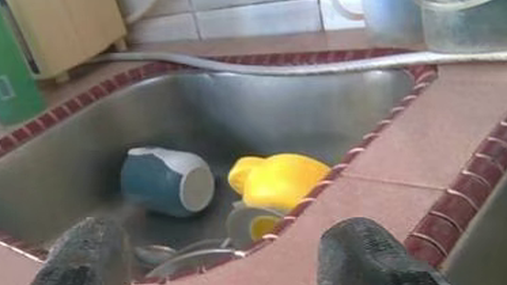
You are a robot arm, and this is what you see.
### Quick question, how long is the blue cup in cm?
11.3 cm

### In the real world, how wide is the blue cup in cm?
7.1 cm

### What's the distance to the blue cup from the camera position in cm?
61.9 cm

